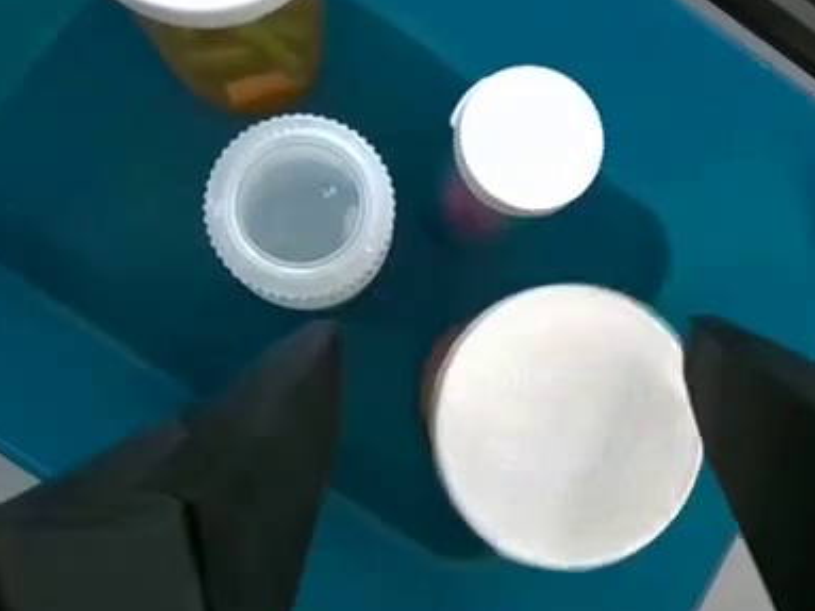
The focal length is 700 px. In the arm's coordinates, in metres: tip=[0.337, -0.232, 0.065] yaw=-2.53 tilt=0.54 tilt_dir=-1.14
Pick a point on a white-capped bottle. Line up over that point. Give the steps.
White-capped bottle: at (562, 422)
Where the gripper would land: (520, 353)
Offset right in the picture: about 0.006 m
Offset up in the picture: about -0.012 m
Picture right, in the arm's axes = (cos(yaw), sin(yaw)) = (cos(-2.53), sin(-2.53)) = (-0.819, -0.574)
Picture up, in the arm's axes = (-sin(yaw), cos(yaw)) = (0.574, -0.819)
Move = offset right * picture right + offset up * picture up = 0.006 * (-0.819, -0.574) + (-0.012) * (0.574, -0.819) = (-0.012, 0.006) m
Target = tip + move = (0.337, -0.232) + (-0.012, 0.006) = (0.325, -0.226) m
Distance to move = sqrt((-0.012)^2 + 0.006^2) = 0.013 m
Lined up to begin with (within 0.02 m)? 0.013 < 0.02, so yes
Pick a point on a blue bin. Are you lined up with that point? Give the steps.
Blue bin: at (786, 222)
Where the gripper would land: (520, 353)
Offset right in the picture: about 0.059 m
Offset up in the picture: about 0.026 m
Picture right, in the arm's axes = (cos(yaw), sin(yaw)) = (cos(-2.53), sin(-2.53)) = (-0.819, -0.574)
Picture up, in the arm's axes = (-sin(yaw), cos(yaw)) = (0.574, -0.819)
Move = offset right * picture right + offset up * picture up = 0.059 * (-0.819, -0.574) + 0.026 * (0.574, -0.819) = (-0.033, -0.055) m
Target = tip + move = (0.337, -0.232) + (-0.033, -0.055) = (0.304, -0.287) m
Distance to move = sqrt((-0.033)^2 + (-0.055)^2) = 0.064 m
Lined up (within 0.02 m)? 0.064 >= 0.02, so no
